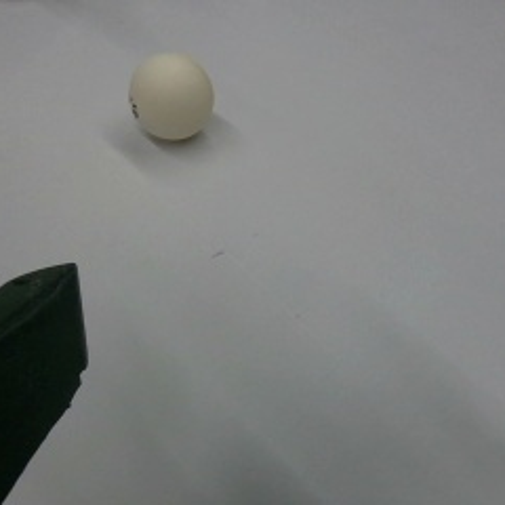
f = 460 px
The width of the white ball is 3.9cm.
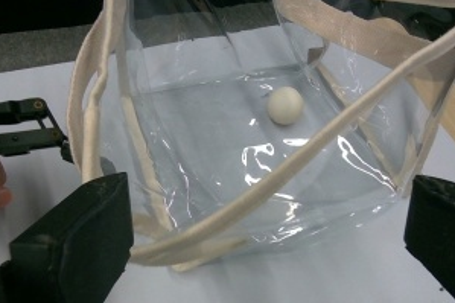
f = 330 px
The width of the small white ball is 4.0cm.
